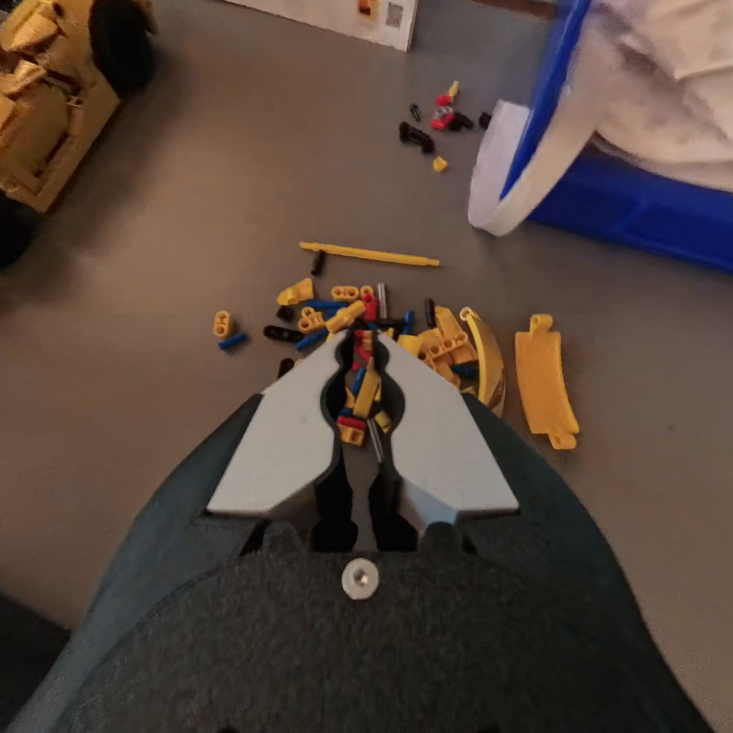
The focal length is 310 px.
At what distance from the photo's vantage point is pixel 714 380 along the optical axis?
0.566 ft

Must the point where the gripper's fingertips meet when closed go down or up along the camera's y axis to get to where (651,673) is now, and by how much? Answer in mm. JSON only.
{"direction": "down", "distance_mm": 58}

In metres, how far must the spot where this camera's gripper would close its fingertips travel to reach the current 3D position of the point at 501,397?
0.080

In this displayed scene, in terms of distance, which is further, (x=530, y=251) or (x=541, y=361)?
(x=530, y=251)

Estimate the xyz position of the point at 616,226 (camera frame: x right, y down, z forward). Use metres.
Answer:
(0.135, -0.076, 0.167)

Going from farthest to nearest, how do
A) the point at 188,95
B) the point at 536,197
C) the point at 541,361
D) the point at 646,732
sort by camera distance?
the point at 188,95 → the point at 541,361 → the point at 536,197 → the point at 646,732

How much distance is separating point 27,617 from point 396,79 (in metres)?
0.390

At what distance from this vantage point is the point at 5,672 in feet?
0.415

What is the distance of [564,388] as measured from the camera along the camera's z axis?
16.6cm

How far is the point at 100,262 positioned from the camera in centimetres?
19.3

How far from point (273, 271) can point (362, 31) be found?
0.220m

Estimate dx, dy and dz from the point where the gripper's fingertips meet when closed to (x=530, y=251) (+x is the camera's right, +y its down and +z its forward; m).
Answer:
(0.105, -0.058, 0.043)

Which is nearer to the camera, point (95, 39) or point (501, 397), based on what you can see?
point (501, 397)

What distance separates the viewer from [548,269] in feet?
0.630

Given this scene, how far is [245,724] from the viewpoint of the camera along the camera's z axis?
1.45 inches

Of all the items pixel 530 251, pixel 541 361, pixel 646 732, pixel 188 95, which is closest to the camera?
pixel 646 732

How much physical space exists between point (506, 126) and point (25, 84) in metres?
0.284

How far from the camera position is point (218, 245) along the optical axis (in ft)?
0.646

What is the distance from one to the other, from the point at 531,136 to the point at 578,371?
0.122 meters

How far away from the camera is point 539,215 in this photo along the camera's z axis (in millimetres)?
185

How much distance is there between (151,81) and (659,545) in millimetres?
441

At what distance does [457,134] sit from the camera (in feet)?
0.725

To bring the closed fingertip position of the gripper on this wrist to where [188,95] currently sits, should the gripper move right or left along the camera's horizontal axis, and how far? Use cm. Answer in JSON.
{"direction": "left", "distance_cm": 13.3}

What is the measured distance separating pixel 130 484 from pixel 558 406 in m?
0.228

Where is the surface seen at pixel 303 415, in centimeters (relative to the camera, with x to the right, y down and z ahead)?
(-1.8, 1.4, 8.7)

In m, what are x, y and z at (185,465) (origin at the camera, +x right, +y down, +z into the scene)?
(-0.043, 0.024, 0.073)

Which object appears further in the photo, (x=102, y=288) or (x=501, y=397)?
(x=102, y=288)
